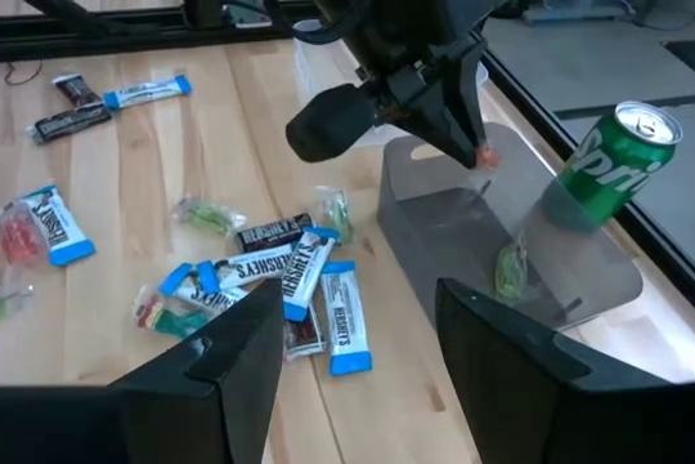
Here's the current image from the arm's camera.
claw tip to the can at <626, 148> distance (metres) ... 0.34
